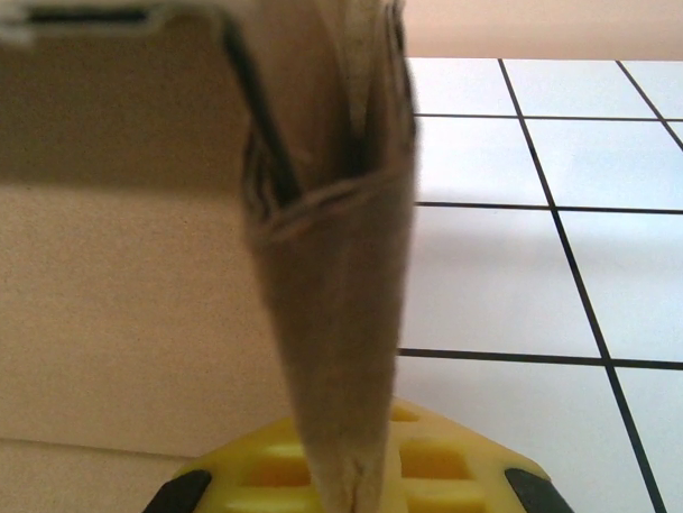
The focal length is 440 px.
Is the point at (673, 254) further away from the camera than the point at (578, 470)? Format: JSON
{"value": true}
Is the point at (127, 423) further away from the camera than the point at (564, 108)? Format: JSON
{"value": false}
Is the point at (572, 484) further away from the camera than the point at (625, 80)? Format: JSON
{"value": false}
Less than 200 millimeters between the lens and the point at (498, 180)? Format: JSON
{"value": false}
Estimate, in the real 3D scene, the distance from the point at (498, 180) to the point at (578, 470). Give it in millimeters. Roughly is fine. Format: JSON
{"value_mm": 171}
